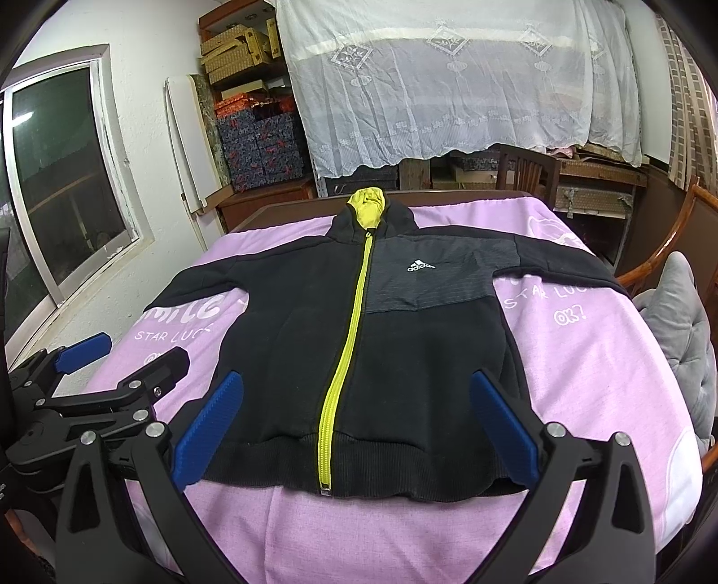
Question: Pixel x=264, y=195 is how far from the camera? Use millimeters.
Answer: 1405 millimeters.

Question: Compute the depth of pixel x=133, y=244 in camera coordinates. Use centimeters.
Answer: 103.4 centimeters.

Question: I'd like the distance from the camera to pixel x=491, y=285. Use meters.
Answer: 0.335 meters.

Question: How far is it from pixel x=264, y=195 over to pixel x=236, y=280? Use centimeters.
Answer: 112.6 centimeters.

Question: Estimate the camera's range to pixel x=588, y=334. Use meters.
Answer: 0.255 meters.

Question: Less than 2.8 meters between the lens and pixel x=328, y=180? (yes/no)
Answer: Yes.

